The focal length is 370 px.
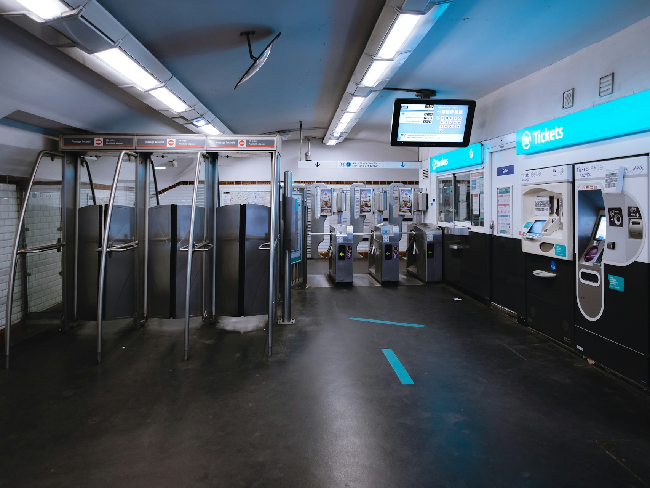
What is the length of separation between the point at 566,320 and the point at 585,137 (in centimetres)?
192

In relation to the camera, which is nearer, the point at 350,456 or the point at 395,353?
the point at 350,456

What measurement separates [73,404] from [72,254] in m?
2.28

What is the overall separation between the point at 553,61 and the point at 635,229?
2.20 metres

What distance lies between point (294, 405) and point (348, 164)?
7.84m

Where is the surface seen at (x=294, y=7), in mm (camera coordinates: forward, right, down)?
(3127, -256, -1994)

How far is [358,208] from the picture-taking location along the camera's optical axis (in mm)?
9447

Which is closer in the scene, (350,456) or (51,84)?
(350,456)

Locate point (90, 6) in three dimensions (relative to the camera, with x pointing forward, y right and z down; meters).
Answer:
(2.34, -1.50, -1.51)

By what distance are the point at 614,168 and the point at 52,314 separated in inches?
244

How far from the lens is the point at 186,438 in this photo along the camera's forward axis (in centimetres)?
252

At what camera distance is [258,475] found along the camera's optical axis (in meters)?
2.17

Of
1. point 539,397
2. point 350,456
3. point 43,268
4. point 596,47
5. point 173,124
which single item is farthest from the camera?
point 173,124

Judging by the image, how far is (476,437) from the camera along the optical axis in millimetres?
2547

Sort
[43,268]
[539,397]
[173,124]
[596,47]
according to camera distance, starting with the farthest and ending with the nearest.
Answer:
[173,124] > [43,268] > [596,47] > [539,397]

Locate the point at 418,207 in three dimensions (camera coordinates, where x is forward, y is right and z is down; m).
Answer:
(8.24, 2.06, -0.81)

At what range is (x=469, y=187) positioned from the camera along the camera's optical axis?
21.5 feet

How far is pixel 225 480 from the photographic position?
6.98ft

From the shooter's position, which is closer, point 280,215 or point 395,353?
point 395,353

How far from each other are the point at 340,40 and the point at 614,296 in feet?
12.0

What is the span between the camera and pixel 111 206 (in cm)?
369

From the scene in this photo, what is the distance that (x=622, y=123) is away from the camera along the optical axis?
130 inches

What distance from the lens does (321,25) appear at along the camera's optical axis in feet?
11.5
